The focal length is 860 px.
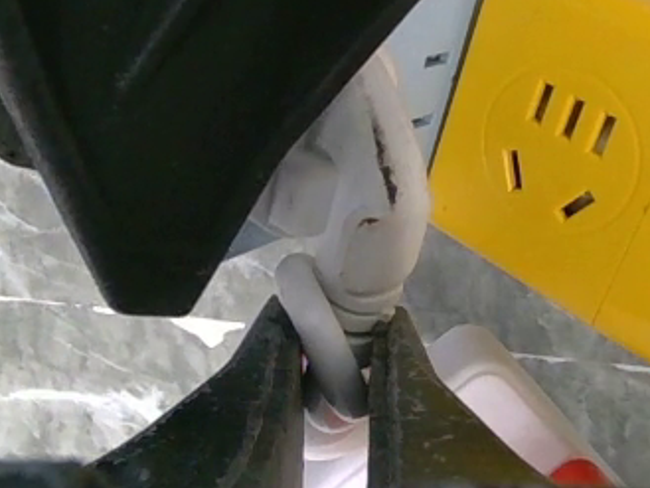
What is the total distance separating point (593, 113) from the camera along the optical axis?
14.6cm

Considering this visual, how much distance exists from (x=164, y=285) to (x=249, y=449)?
0.03m

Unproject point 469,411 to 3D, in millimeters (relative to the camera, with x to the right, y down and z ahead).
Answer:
(16, 19, 95)

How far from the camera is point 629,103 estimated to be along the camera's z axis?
0.464 feet

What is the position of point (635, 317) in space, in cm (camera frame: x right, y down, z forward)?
(5.7, 1.3, 15.2)

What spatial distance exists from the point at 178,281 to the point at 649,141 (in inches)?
3.24

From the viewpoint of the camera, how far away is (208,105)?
0.10 metres

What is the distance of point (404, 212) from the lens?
12.4 cm

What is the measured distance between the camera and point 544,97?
0.15 m

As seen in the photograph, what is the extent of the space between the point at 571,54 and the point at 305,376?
78 mm

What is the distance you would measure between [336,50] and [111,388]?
247 millimetres

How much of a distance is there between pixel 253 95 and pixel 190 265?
0.079 ft

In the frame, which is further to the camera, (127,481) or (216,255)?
(216,255)

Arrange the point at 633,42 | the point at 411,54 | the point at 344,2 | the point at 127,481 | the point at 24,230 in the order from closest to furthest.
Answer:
the point at 127,481
the point at 344,2
the point at 633,42
the point at 411,54
the point at 24,230

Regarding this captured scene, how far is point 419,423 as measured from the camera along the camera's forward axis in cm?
9.2

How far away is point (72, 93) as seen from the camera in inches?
3.47

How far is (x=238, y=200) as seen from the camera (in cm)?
10.8

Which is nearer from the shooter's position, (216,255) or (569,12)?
(216,255)

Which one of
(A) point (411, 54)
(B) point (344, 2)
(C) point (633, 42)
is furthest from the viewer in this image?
(A) point (411, 54)

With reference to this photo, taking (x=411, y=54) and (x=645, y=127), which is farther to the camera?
(x=411, y=54)

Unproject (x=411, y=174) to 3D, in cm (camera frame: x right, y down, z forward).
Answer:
(1.3, -1.0, 12.4)

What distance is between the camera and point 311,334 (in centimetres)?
12.5

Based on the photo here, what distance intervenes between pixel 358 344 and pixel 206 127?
0.04 metres
